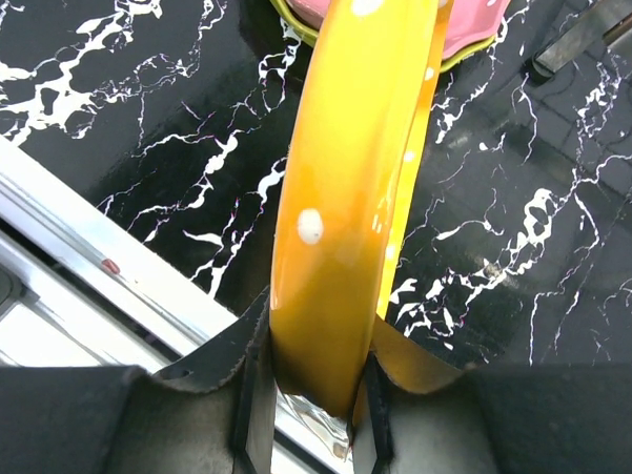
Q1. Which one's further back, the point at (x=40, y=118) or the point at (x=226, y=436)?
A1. The point at (x=40, y=118).

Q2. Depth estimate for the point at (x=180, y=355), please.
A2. Around 0.223 m.

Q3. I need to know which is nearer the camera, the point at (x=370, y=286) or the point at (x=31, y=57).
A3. The point at (x=370, y=286).

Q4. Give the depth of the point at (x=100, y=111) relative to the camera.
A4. Around 0.243 m.

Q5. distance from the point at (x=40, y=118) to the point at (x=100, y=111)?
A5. Around 0.032 m.

